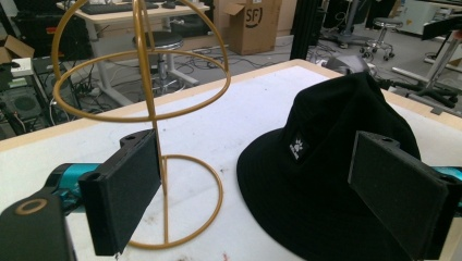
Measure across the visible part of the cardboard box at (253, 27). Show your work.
Real span: about 55.5 cm
Edges: (230, 27), (276, 27)
Apparent span = 276 - 230 = 46 px
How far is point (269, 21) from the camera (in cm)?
271.7
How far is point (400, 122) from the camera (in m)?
0.26
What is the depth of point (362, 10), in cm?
345.2
